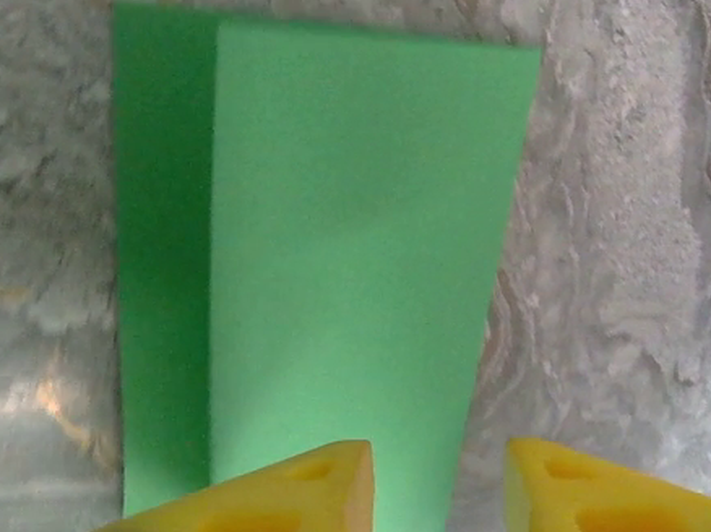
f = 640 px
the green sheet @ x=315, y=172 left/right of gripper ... Left.
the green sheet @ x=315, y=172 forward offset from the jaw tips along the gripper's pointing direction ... 3.5 cm.
